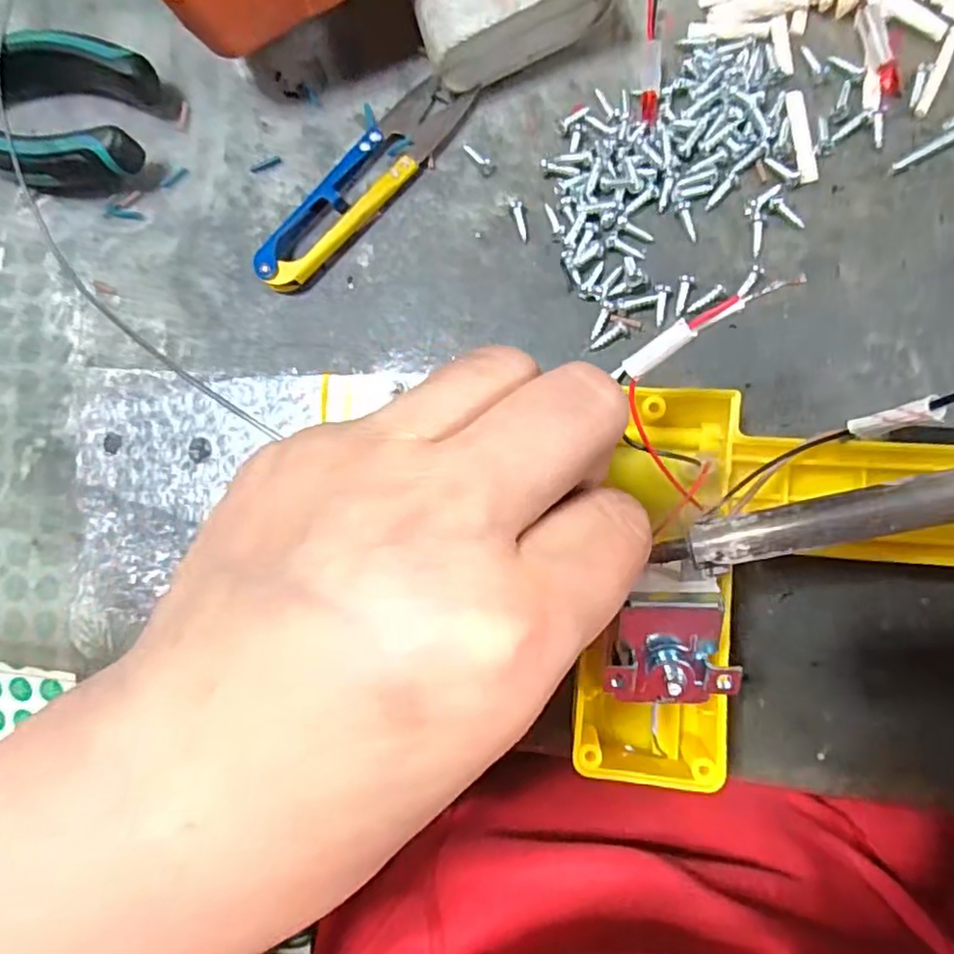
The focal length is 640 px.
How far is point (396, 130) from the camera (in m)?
0.224
